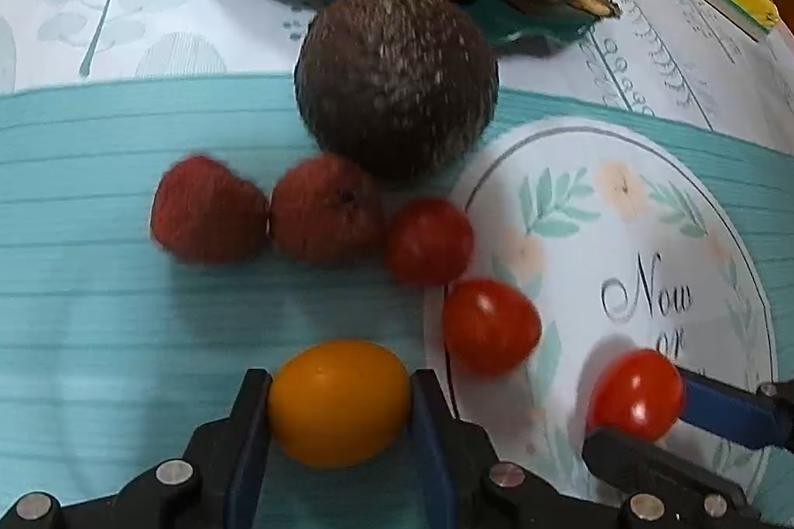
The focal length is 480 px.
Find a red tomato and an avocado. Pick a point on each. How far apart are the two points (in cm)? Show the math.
Red tomato: at (491, 325), depth: about 12.1 cm
Avocado: at (397, 74), depth: about 11.3 cm
Gap across the image: about 6.9 cm
Depth gap = 12.1 - 11.3 = 0.8 cm
Straight-line distance = sqrt(gap across the image^2 + depth gap^2) = sqrt(6.9^2 + 0.8^2) = 6.9 cm
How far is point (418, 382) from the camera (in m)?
0.11
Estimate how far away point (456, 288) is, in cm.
13.1
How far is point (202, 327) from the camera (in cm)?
13.2
